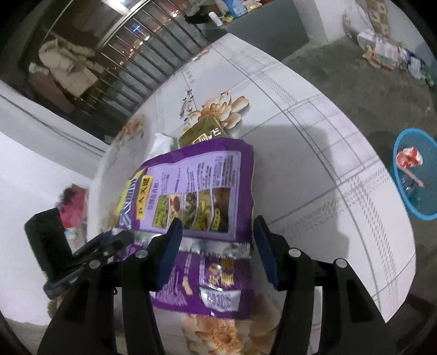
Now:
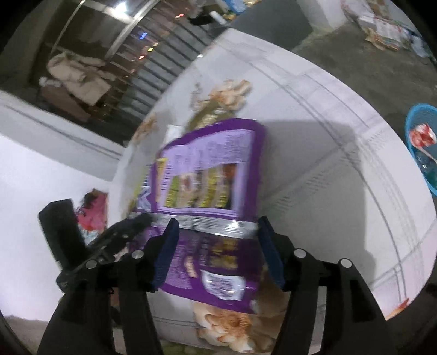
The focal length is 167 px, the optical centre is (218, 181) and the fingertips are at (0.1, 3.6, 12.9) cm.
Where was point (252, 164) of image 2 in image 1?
[245, 191]
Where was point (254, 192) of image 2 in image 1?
[247, 218]
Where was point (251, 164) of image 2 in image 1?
[244, 190]
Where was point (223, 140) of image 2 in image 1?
[215, 163]
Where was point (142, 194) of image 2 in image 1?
[125, 210]
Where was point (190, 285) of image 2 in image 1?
[186, 302]
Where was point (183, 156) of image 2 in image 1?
[171, 175]
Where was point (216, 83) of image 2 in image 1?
[210, 93]
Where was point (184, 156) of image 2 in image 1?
[173, 176]
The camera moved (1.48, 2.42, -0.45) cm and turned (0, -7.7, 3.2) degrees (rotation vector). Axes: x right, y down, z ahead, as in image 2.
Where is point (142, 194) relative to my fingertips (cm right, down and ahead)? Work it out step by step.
Same point in image 1: (125, 210)
Lens distortion: too large to triangulate
Depth ≈ 20.7 cm
Right of the camera ≈ -10.1 cm
Down from the camera ≈ 1.8 cm
Offset = (right, down, depth) − fingertips = (-10.1, 1.8, 20.7) − (0.1, 3.6, 12.9) = (-10.2, -1.8, 7.8) cm
Is that point where the fingertips would close? no
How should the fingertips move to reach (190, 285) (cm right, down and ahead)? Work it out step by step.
Same point in image 1: (186, 302)
Lens distortion: too large to triangulate
Depth ≈ 11.0 cm
Right of the camera ≈ -2.1 cm
Down from the camera ≈ 8.1 cm
Offset = (right, down, depth) − fingertips = (-2.1, 8.1, 11.0) − (0.1, 3.6, 12.9) = (-2.2, 4.5, -1.9) cm
Is that point where the fingertips would close? no
